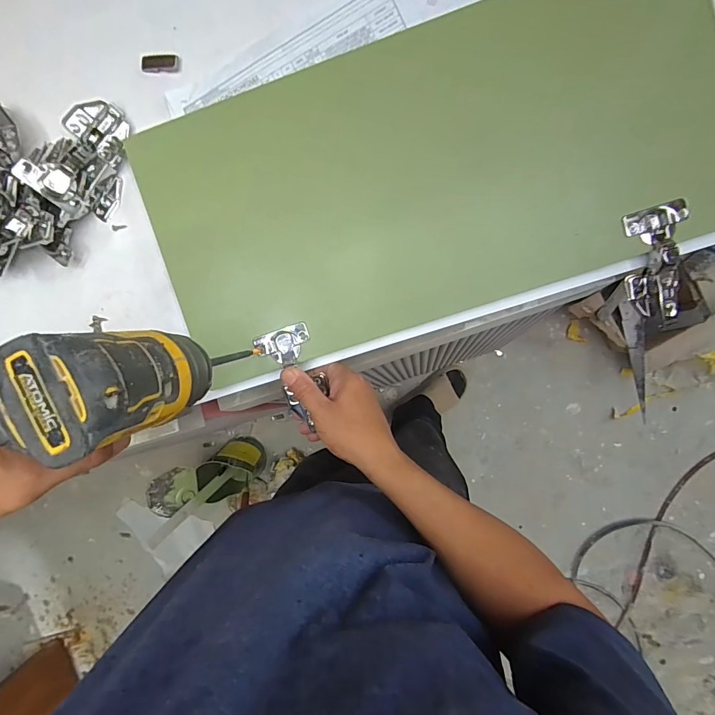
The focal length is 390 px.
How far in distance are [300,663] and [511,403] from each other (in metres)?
1.19

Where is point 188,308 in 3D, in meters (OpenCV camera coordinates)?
(-0.189, -0.055, 0.444)

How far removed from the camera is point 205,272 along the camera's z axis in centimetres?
44.6

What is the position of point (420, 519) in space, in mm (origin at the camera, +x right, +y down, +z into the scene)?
(60, 155, 375)

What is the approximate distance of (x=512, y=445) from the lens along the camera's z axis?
4.265 feet

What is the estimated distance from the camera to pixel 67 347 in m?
0.18

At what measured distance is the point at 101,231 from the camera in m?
0.46

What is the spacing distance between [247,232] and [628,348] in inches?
43.92

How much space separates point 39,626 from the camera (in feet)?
4.95

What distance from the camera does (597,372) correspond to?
48.68 inches

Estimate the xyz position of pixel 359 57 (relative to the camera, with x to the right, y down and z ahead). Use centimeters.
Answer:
(0.2, -31.5, 41.1)

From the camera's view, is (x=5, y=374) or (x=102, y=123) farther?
(x=102, y=123)

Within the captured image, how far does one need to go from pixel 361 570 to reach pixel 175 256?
0.37 metres

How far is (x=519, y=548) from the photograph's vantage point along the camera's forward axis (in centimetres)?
36.0

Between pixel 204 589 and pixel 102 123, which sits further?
pixel 102 123

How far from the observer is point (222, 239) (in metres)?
0.45

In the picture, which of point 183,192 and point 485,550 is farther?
point 183,192

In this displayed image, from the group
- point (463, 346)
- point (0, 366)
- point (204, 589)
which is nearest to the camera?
point (0, 366)

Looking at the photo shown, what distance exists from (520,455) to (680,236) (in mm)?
1059

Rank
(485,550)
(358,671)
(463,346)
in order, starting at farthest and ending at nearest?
(463,346), (485,550), (358,671)

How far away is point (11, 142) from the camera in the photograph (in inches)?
16.95

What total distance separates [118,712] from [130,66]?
57.3 centimetres

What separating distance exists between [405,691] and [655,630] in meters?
1.67
